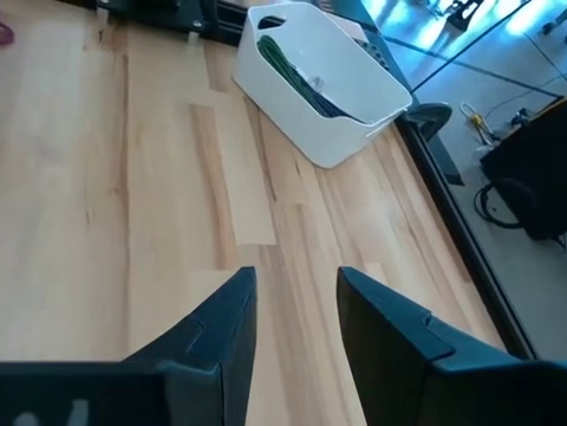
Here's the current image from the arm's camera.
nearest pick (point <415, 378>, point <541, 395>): point <541, 395>
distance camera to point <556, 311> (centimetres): 196
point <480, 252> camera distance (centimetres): 48
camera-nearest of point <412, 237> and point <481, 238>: point <412, 237>
